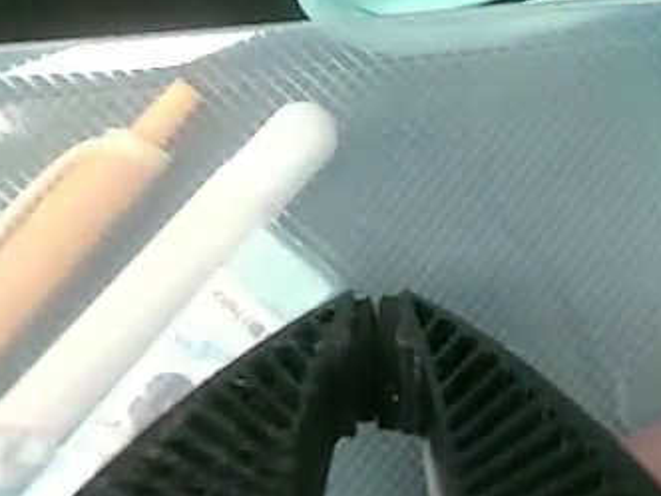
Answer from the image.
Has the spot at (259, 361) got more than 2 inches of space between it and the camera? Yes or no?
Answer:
Yes.
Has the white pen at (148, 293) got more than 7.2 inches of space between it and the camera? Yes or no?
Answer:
No.
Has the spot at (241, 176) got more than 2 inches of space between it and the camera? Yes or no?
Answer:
Yes.
